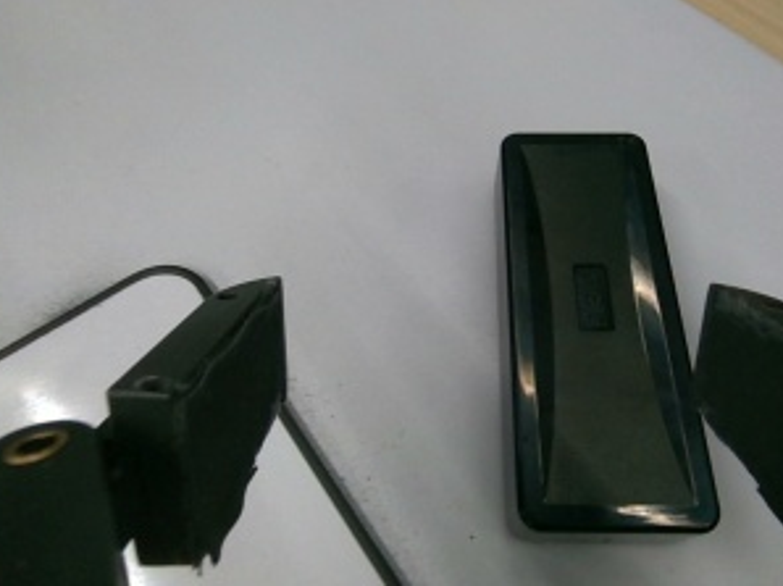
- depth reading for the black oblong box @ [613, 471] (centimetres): 14.1
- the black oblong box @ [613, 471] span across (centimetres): 4.7
